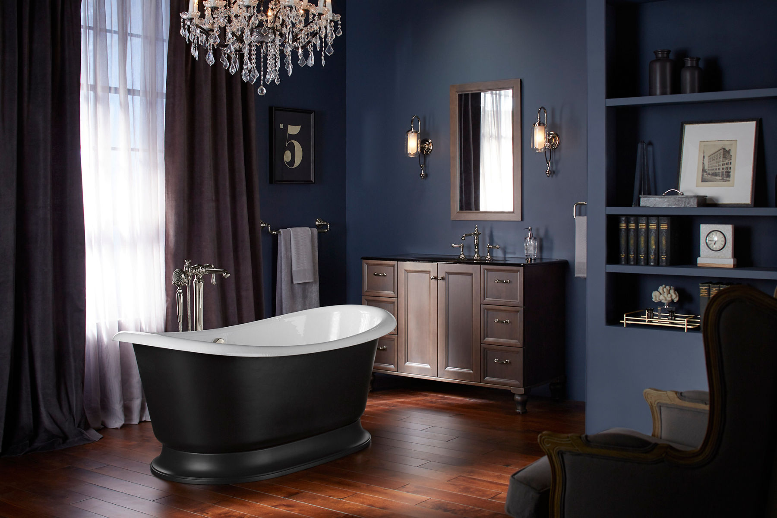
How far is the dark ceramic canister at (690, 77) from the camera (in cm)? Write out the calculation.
Endpoints: (691, 57), (691, 93)
Physical size: about 17.5 cm
Size in pixels = 93 - 57 = 36 px
Focal length: about 750 px
Distance = focal length * physical size / size in pixels = 750 * 17.5 / 36 = 364.6 cm
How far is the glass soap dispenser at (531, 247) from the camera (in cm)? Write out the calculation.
Endpoints: (529, 226), (529, 263)
Physical size: about 23.3 cm
Size in pixels = 263 - 226 = 37 px
Distance = focal length * physical size / size in pixels = 750 * 23.3 / 37 = 472.3 cm
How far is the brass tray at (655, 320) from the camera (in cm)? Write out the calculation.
Endpoints: (623, 317), (699, 323)
Physical size: about 37.7 cm
Size in pixels = sqrt((699 - 623)^2 + (323 - 317)^2) = 76 px
Distance = focal length * physical size / size in pixels = 750 * 37.7 / 76 = 372.0 cm
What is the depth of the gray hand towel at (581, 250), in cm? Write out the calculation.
Endpoints: (581, 216), (580, 277)
Physical size: about 36.0 cm
Size in pixels = sqrt((581 - 580)^2 + (277 - 216)^2) = 61 px
Distance = focal length * physical size / size in pixels = 750 * 36.0 / 61 = 442.6 cm
